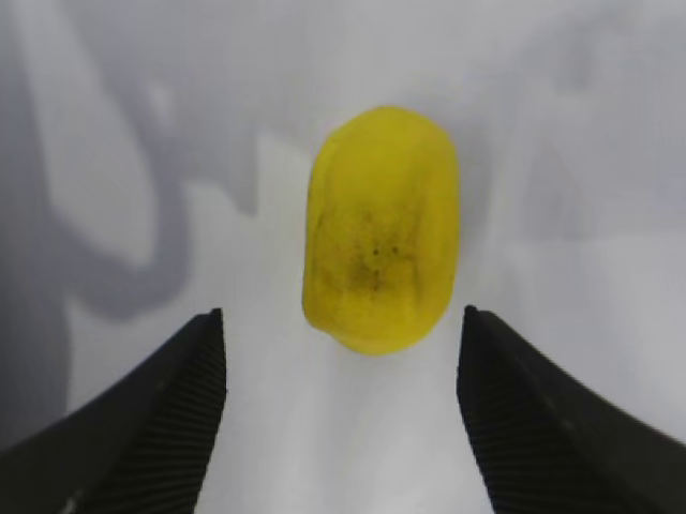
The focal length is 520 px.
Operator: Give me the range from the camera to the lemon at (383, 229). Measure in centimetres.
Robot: 13.2 cm
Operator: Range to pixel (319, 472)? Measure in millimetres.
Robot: 181 mm
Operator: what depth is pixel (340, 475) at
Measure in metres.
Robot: 0.181 m
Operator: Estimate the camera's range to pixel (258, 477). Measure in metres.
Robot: 0.181 m
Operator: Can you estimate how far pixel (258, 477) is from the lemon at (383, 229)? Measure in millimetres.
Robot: 105 mm
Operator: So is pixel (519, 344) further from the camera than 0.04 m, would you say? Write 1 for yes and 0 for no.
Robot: 1
